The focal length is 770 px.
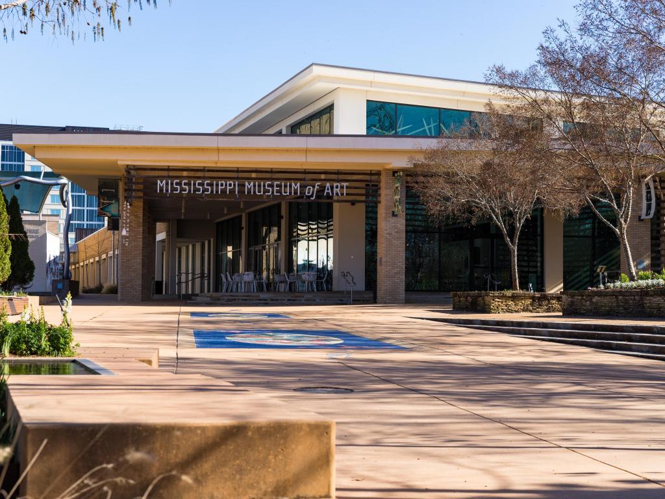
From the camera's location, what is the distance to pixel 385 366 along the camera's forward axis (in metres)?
10.3

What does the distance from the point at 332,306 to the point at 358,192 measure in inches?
244

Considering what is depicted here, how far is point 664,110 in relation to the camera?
19312 mm

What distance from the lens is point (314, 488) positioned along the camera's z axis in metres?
3.59

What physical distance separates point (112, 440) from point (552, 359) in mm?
9483

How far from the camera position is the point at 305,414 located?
3836mm

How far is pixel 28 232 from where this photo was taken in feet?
128

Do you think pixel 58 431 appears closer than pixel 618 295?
Yes

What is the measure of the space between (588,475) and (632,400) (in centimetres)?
355

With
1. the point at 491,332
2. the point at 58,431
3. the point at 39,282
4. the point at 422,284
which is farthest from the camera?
the point at 39,282

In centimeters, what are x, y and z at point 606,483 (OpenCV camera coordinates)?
(164, 140, 462)

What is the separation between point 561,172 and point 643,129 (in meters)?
2.21

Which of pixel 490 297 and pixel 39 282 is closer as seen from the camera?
pixel 490 297

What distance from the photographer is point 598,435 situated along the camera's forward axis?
20.1 feet

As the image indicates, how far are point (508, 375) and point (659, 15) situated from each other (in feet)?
35.1

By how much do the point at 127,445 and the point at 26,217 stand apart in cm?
6885

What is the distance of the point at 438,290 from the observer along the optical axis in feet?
109

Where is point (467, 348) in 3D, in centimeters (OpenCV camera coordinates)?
(228, 167, 1302)

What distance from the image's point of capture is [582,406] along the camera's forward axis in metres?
7.52

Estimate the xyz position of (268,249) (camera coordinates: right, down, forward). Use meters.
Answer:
(-3.23, 0.02, 38.94)

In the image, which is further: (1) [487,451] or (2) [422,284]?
(2) [422,284]

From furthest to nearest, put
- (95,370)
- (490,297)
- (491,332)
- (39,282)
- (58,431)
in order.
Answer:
(39,282)
(490,297)
(491,332)
(95,370)
(58,431)

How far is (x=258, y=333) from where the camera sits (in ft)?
50.0
